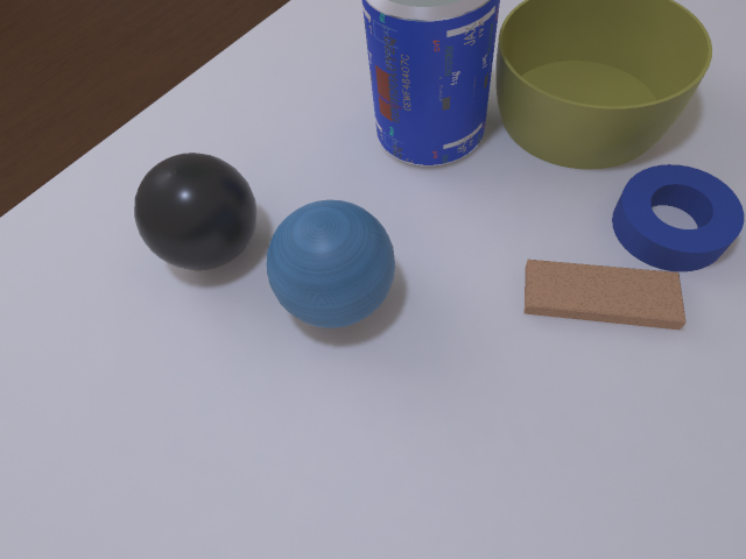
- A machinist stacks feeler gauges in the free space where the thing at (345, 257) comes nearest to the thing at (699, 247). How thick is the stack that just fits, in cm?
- 13.2 cm
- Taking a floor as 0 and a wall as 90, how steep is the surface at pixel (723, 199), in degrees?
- 0°
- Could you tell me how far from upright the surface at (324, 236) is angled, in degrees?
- 80°
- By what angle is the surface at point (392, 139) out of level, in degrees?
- 90°
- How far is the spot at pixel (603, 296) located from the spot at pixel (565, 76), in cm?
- 18.6 cm
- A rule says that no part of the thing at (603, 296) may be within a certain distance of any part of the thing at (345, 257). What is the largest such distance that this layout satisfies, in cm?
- 7.2 cm
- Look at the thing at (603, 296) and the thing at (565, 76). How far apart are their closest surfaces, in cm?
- 7.4 cm
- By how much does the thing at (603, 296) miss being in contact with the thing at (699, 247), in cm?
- 0.7 cm
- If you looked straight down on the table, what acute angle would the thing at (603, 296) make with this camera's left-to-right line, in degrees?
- 10°
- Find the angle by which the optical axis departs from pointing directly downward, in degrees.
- 32°
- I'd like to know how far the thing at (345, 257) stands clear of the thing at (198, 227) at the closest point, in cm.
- 2.2 cm
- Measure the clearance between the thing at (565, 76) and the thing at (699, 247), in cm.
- 1.6 cm
